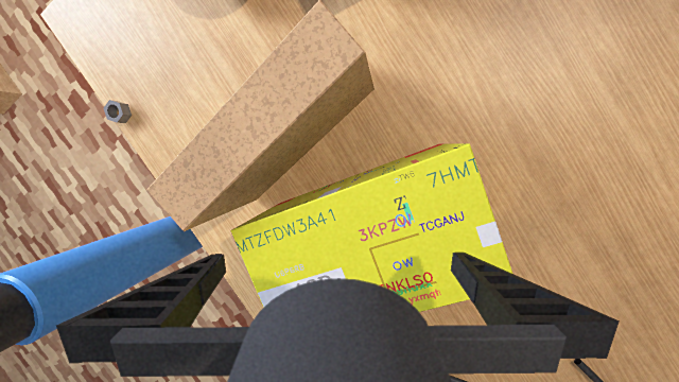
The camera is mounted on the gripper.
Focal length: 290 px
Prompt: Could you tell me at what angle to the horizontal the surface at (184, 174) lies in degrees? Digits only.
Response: 0

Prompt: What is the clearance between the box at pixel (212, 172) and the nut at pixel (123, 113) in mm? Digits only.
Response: 120

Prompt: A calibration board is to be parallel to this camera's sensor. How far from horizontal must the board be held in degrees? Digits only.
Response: 13

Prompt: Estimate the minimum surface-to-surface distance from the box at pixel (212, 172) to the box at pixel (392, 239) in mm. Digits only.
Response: 17

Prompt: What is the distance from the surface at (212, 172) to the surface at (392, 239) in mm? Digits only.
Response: 113

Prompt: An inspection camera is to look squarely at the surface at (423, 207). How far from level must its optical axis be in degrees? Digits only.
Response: 90

